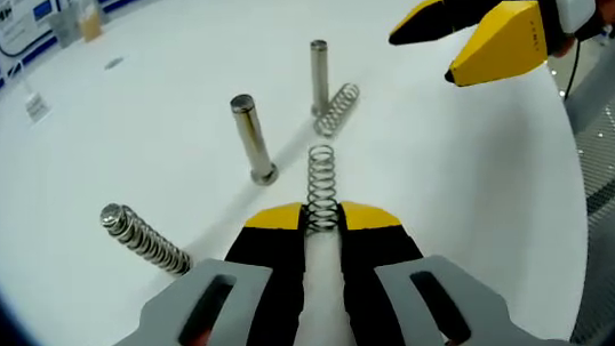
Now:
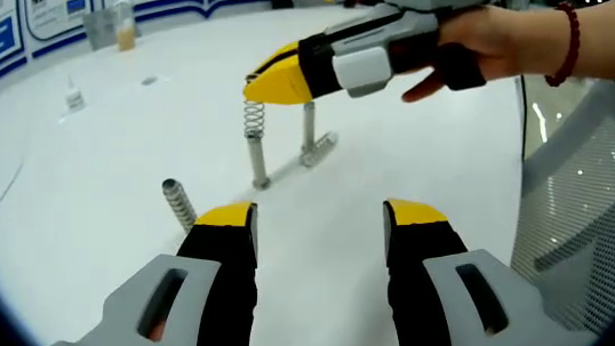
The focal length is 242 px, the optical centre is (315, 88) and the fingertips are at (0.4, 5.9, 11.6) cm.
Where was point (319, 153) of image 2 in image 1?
[339, 115]
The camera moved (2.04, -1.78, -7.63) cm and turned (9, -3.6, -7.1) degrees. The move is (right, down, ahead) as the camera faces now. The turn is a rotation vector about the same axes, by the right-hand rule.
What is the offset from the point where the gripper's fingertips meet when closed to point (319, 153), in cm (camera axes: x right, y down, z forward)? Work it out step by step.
Match in image 1: (339, 115)
Lens distortion: small
Without the rotation = (339, 115) rotated by (-9, 3.6, 7.1) degrees = (349, 159)
Disparity in x = 349 − 319 = 30 px
Pixels from centre = 349 − 315 = 34 px
Depth = (focal length × move right − pixels from centre × move ahead) / disparity = (242 × 2.04 − 34 × (-7.63)) / 30 = (493.68 − (-259.42)) / 30 = 753.1 / 30 = 25.1 cm
Right of the camera ≈ 0.5 cm
Down from the camera ≈ 6.9 cm
Offset = (right, down, depth) − fingertips = (0.5, 6.9, 25.1) − (0.4, 5.9, 11.6) = (0.1, 1.0, 13.5) cm
If I closed now, would that point be between the fingertips? no
